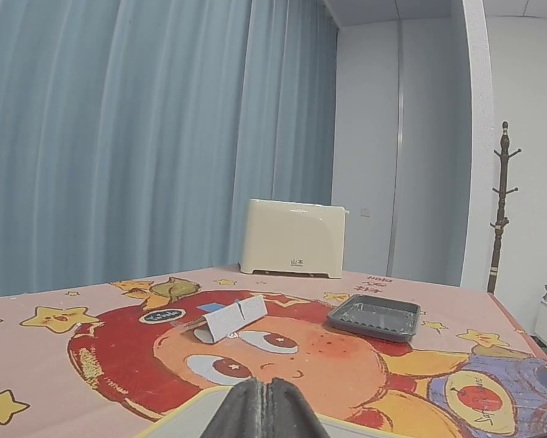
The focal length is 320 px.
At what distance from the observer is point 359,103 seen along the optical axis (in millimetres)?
2905

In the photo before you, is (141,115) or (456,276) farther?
(456,276)

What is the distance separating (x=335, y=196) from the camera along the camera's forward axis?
9.832 ft

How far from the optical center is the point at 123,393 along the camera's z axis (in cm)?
18.4

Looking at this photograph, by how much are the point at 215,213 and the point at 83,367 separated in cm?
129.3

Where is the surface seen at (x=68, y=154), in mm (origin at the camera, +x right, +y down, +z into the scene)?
(-594, -191, 809)

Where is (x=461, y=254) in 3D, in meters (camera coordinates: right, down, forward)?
(1.004, 0.187, 1.552)

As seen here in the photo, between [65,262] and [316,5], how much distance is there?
107.43 inches

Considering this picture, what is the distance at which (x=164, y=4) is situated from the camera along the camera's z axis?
3.454 feet

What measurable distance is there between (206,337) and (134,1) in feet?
3.819

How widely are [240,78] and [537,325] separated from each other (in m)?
2.765

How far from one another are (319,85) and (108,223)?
2184 millimetres

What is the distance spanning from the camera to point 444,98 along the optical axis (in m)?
2.541

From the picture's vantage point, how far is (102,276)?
95.4 cm

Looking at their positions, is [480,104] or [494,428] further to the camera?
[480,104]

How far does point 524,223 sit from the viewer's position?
7.085 ft

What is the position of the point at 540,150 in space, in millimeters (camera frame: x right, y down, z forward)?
(2171, -554, 2108)

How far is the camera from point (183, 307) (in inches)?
15.42

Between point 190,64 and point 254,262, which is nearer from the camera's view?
point 254,262

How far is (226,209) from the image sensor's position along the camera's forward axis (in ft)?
5.108

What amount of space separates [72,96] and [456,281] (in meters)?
1.909

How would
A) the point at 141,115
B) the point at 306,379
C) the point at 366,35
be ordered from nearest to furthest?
the point at 306,379, the point at 141,115, the point at 366,35

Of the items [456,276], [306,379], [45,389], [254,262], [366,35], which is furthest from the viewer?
[366,35]
